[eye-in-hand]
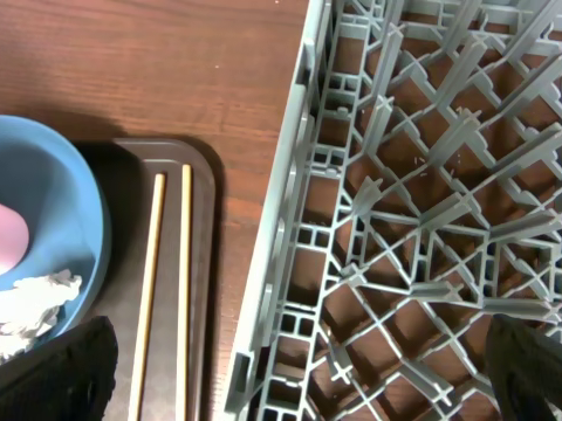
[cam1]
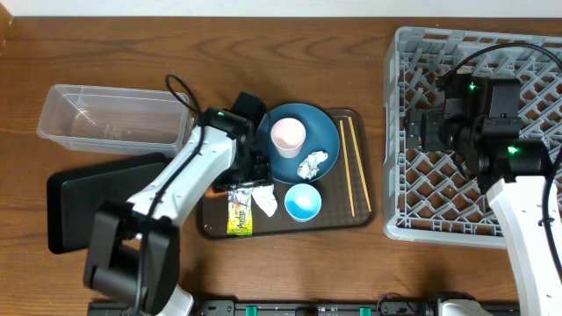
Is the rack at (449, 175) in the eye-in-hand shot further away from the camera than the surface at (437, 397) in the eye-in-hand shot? yes
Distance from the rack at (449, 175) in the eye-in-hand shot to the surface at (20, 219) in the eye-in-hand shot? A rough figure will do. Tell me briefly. My estimate is 0.35 meters.
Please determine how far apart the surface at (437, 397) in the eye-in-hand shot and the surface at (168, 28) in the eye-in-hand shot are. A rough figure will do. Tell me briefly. Just about 0.37 meters.
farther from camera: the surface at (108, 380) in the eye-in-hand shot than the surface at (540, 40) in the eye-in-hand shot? no
